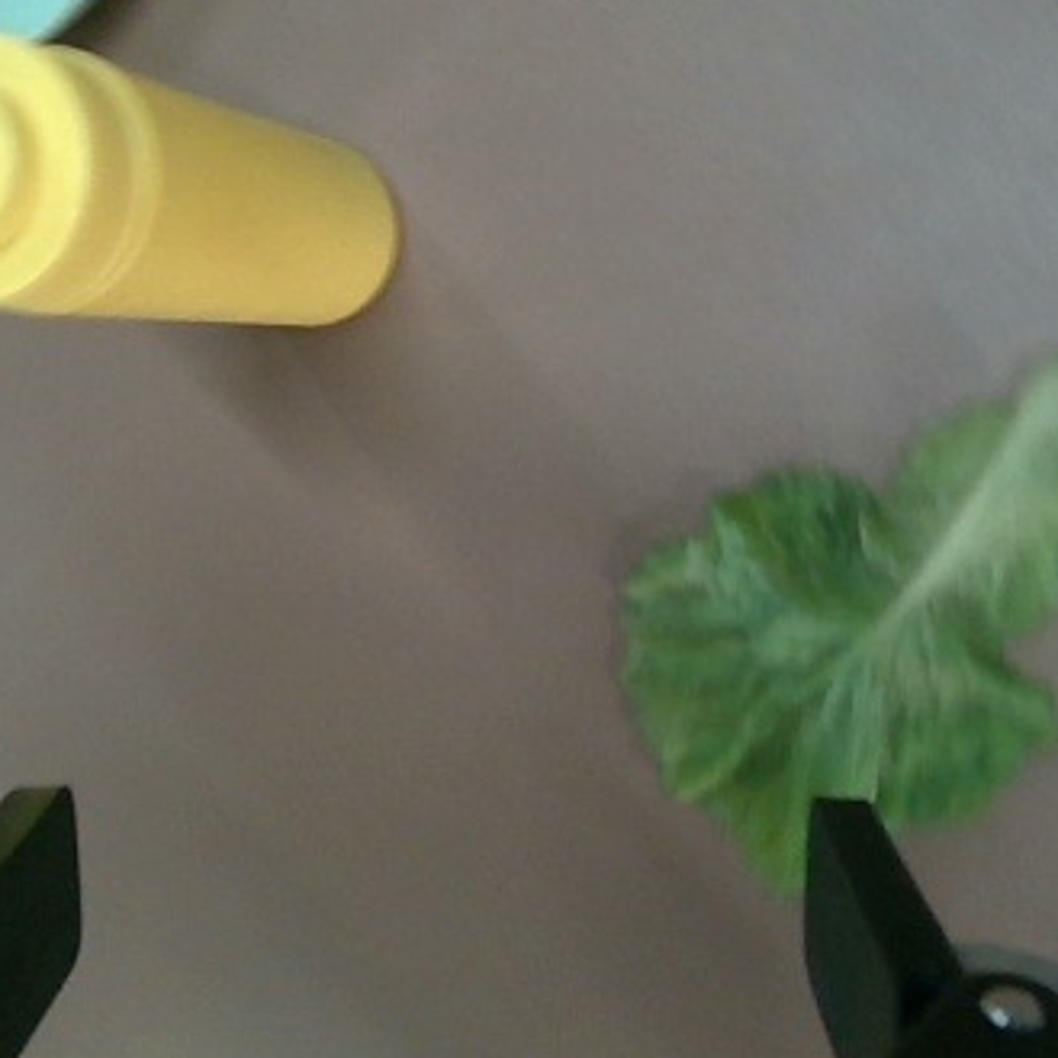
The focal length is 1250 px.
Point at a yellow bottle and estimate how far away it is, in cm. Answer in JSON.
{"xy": [46, 181], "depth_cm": 27.0}
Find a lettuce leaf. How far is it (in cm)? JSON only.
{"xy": [818, 641], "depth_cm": 36.1}
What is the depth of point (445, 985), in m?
0.415
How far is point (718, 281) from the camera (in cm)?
38.7
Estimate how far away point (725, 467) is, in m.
0.386
